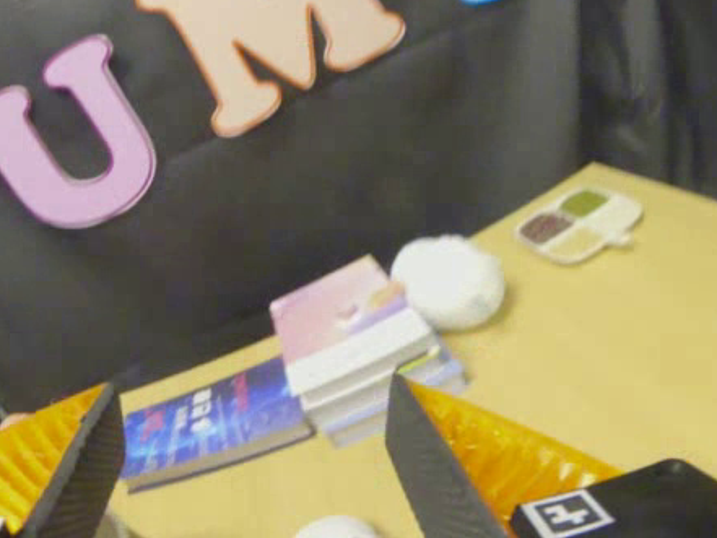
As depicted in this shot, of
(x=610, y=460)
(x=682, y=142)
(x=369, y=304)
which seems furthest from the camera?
(x=682, y=142)

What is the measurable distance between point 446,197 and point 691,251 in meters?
0.435

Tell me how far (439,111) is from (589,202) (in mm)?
298

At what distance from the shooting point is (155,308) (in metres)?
0.885

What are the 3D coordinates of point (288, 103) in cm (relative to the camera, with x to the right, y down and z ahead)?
(-10.4, -29.4, 78.5)

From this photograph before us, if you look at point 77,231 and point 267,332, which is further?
point 267,332

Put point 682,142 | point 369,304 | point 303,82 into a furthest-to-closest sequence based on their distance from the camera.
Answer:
1. point 682,142
2. point 303,82
3. point 369,304

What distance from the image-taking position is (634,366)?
1.624ft

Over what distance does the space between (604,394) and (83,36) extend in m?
0.886

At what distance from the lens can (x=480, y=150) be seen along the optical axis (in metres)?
0.874

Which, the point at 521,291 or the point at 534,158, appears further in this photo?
the point at 534,158

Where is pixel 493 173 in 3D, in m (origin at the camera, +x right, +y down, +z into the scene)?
(0.237, -0.181, 0.892)

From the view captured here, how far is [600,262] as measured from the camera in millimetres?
671

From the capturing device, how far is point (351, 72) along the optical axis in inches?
30.78

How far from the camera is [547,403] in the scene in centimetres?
51.2

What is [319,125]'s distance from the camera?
2.651ft

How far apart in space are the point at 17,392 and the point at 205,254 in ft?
1.729

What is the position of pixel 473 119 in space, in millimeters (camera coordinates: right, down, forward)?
(202, -279, 856)

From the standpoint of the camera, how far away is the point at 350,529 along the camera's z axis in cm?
41.4

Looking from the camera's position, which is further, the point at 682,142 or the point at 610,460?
the point at 682,142

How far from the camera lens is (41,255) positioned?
2.627 feet

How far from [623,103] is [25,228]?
109.8 cm

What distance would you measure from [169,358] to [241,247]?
28.6cm
